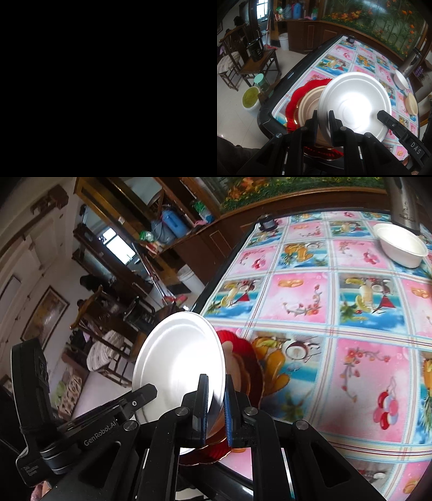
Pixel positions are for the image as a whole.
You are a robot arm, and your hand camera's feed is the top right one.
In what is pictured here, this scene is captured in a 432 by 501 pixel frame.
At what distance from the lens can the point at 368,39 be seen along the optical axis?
3.211 ft

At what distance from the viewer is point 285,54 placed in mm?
1501

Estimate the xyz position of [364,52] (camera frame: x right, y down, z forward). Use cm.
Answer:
(29.6, -27.7, 49.2)

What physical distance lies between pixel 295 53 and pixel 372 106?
1770 mm

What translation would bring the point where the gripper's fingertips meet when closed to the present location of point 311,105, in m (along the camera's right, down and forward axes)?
(-0.027, -0.004, 0.047)

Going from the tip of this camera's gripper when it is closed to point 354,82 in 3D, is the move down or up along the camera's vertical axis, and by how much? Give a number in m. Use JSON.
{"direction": "up", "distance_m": 0.049}

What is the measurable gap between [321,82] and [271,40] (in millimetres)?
2285

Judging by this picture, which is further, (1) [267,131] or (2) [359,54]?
(2) [359,54]

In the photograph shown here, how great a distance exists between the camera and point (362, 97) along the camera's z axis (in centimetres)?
14.4

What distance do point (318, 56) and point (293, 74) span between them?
157 millimetres

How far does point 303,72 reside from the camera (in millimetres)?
299

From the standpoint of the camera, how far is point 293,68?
0.311m

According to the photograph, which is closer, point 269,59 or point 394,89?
point 394,89

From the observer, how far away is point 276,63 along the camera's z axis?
39.07 inches

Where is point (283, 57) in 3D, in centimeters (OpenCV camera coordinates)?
(-81.1, -67.3, 143.9)

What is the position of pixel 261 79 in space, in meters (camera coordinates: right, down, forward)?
(-0.313, -0.061, 0.326)

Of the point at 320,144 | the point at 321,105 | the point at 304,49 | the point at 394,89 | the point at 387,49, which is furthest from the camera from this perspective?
the point at 304,49

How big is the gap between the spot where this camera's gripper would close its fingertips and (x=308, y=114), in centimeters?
5.1

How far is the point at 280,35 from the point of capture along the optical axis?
1394 millimetres

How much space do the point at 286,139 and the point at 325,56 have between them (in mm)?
380

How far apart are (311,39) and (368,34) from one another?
40.85 inches

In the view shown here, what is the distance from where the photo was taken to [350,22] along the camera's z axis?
0.936 meters

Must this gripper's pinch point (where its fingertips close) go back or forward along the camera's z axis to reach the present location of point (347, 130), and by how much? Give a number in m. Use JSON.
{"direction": "back", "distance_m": 0.058}

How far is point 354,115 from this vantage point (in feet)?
0.468

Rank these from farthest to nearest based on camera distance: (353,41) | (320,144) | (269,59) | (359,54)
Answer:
1. (269,59)
2. (353,41)
3. (359,54)
4. (320,144)

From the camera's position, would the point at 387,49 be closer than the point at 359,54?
No

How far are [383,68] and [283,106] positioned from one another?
588mm
